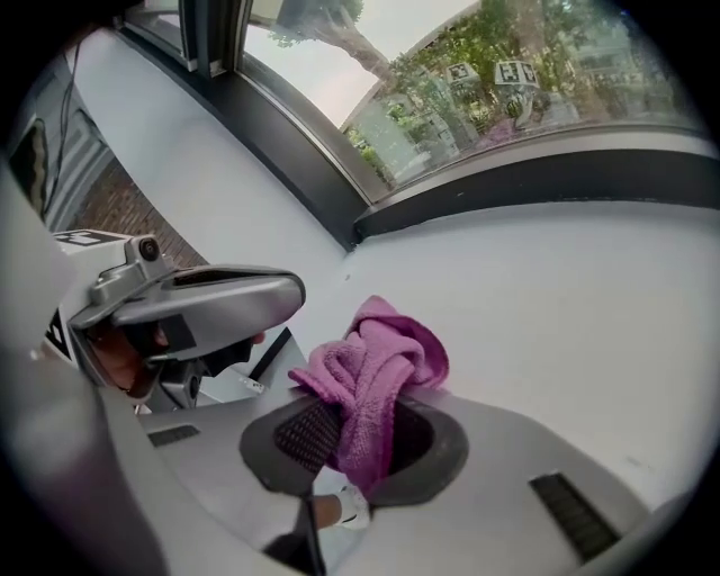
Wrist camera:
Input: In this picture, how far from the camera is the cloth @ (377,366)?
(a) 85 mm
(b) 176 mm
Output: a
Input: farther from camera: point (438,300) or point (519,282)?
(a) point (438,300)
(b) point (519,282)
Output: a
Input: point (307,191) further than 240 mm from cam
(a) No
(b) Yes
Output: b
